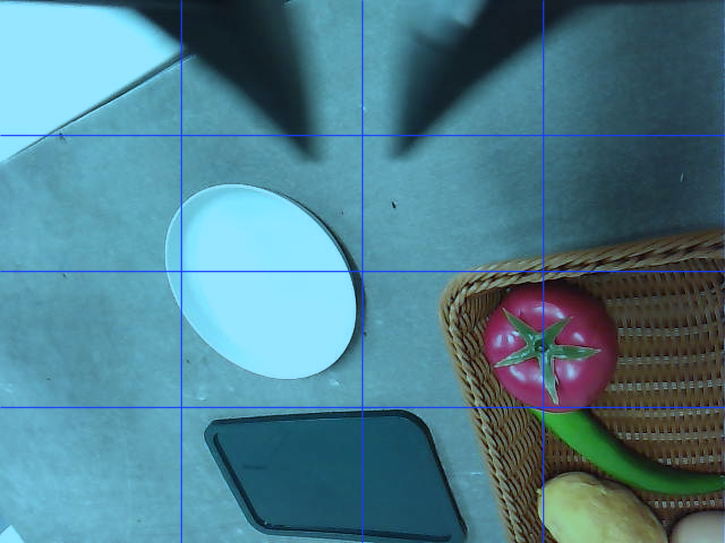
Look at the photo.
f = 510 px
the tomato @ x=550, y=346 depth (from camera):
29.9 cm
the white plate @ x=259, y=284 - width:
18.8 cm
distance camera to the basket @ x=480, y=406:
35.3 cm
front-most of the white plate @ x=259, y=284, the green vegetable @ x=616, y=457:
the green vegetable
